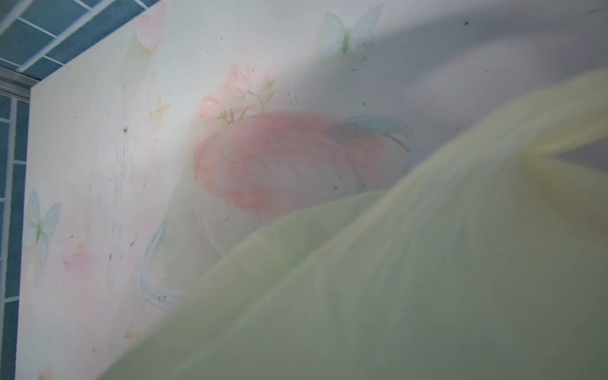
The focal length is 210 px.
Q1. Ranking the surface at [195, 286] and the surface at [86, 27] by distance from the camera, which comes out farther?
A1. the surface at [86, 27]

Q2. How far back from the lens is the surface at [304, 129]?
A2. 15.8 cm

Q3. Is the surface at [253, 16] out past 8 cm from the camera?
A3. yes

Q4. Estimate how far from the lens the surface at [156, 307] is.
A4. 20.8 cm

Q5. Depth of the surface at [140, 64] from the viewer?
A5. 25.1 cm

